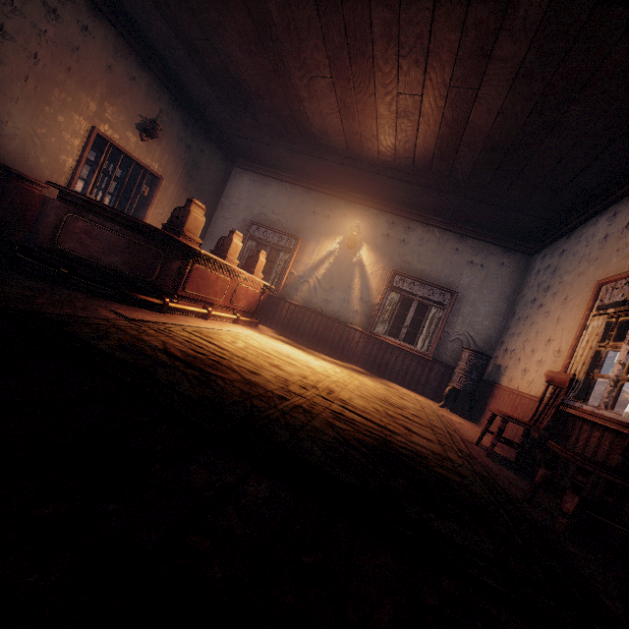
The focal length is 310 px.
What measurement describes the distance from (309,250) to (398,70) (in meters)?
4.56

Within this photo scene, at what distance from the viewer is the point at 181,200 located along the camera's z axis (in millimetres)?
7582

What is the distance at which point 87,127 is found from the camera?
5191mm

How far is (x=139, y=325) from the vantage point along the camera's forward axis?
9.49 ft

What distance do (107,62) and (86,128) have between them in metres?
1.10

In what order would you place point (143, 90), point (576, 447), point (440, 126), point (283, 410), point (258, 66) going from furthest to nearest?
point (143, 90)
point (258, 66)
point (440, 126)
point (576, 447)
point (283, 410)

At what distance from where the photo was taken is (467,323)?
23.1ft

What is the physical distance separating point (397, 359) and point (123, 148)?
6.96 m

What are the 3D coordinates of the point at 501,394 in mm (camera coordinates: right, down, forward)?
(3225, 1380, 5418)

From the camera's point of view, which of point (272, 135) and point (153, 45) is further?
point (272, 135)

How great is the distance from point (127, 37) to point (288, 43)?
9.88ft

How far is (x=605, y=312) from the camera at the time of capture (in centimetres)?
351

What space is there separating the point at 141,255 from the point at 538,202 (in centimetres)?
620

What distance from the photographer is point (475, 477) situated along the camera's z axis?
2514 mm

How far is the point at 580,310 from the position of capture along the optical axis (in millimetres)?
4141

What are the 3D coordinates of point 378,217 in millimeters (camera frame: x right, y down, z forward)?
(1589, -2389, 7762)

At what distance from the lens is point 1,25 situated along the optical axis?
154 inches

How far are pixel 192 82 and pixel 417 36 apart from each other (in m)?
4.51

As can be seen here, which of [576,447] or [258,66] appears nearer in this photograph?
[576,447]

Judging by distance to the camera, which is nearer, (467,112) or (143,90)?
(467,112)

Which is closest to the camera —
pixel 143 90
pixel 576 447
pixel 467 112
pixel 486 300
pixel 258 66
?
pixel 576 447

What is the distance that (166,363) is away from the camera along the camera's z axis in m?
2.15

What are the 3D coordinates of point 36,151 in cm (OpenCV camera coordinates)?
(-415, -243, 470)
